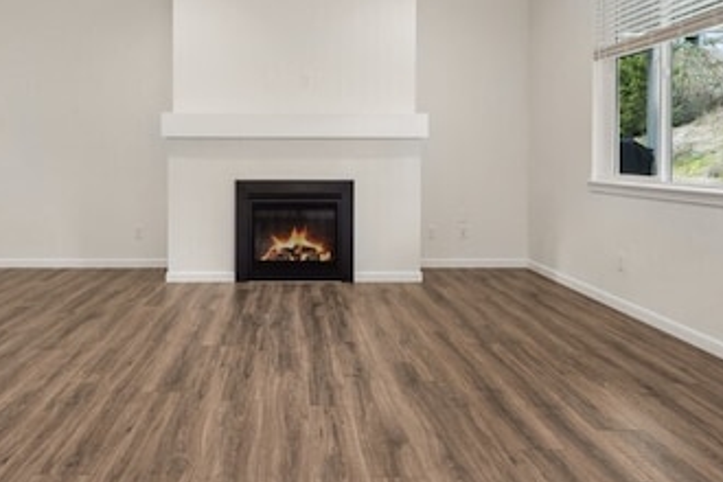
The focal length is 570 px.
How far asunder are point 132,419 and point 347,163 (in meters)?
3.14

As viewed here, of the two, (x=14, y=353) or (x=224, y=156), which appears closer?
(x=14, y=353)

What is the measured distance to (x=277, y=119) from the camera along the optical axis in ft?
15.6

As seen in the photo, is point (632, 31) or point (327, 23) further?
point (327, 23)

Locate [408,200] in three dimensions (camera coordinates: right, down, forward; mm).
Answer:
(379, -391, 5115)

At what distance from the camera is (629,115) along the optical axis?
4.25 metres

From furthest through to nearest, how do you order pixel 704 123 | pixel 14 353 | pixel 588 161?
pixel 588 161, pixel 704 123, pixel 14 353

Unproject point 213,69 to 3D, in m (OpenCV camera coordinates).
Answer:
(-1.32, -1.53, 4.75)

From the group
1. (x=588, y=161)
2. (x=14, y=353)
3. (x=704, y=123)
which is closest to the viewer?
(x=14, y=353)

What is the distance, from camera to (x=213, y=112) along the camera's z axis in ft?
15.6

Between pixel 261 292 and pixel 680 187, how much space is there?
291 centimetres

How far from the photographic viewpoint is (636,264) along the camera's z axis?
406 cm

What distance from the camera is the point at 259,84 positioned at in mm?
4836

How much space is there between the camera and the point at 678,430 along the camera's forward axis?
2.48 metres

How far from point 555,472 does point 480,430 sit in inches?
12.9

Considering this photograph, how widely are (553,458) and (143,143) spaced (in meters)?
4.44

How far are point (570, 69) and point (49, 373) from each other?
4395 mm

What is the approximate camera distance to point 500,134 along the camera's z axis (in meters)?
5.67

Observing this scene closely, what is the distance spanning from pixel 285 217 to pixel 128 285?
4.75ft

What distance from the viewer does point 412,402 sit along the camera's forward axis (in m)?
2.60

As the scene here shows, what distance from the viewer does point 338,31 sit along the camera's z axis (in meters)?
4.86

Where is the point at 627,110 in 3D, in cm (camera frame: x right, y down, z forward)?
(187, -97, 428)

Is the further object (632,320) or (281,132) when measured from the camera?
(281,132)
